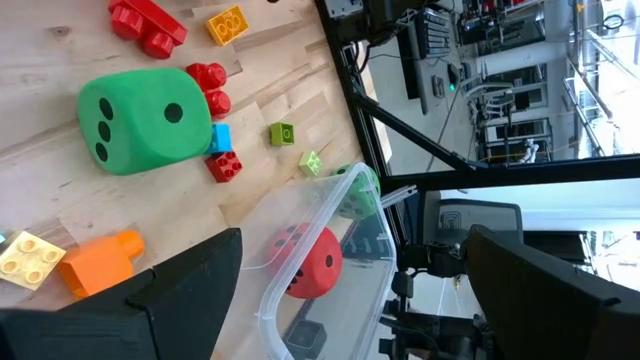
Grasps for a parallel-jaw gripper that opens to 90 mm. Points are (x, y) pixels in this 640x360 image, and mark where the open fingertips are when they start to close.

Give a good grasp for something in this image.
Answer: [[279, 119], [282, 153]]

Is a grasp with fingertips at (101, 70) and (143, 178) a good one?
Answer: Yes

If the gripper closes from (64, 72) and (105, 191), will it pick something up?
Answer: No

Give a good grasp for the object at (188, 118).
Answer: [[128, 69], [177, 166]]

